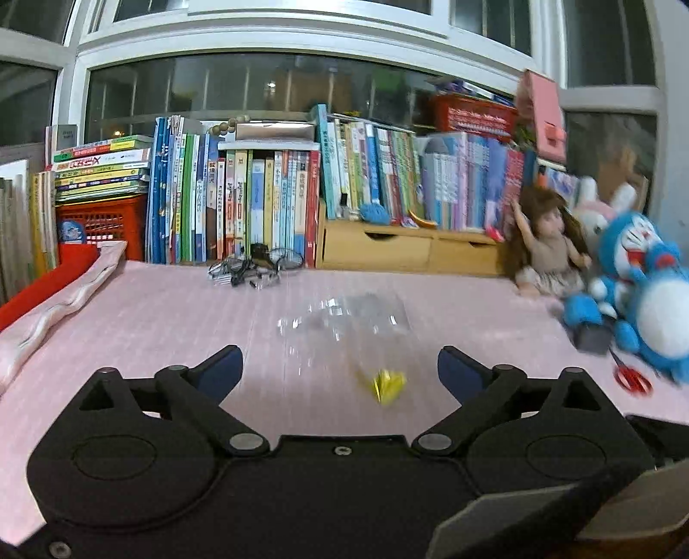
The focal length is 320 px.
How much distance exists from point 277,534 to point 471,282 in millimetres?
655

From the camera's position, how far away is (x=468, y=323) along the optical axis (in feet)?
1.520

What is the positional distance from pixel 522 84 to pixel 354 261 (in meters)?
0.671

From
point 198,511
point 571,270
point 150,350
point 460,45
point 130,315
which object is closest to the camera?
point 198,511

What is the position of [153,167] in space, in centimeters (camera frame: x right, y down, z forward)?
(-36.3, -20.0, 51.7)

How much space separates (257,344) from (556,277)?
0.624 metres

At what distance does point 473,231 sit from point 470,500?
0.732 m

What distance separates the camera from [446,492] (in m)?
0.045

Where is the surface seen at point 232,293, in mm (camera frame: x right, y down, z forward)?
(-173, 34, 486)

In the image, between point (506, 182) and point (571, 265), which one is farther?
point (506, 182)

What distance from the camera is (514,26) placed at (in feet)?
2.292

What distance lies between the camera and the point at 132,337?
33.1 centimetres

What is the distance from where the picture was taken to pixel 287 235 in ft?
2.157

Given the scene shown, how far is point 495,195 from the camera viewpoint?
0.700 meters

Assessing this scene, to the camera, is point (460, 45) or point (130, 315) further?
point (460, 45)

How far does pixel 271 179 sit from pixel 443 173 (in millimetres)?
360

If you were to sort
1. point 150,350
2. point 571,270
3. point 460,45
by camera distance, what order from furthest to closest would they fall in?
point 460,45 > point 571,270 > point 150,350

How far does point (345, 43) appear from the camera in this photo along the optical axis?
65.5 cm

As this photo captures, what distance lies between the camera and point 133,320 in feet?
1.204

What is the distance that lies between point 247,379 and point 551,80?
968 millimetres

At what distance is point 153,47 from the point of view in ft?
1.887

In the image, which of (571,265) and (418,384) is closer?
(418,384)

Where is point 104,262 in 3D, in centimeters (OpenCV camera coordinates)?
(-43.1, -1.6, 46.6)
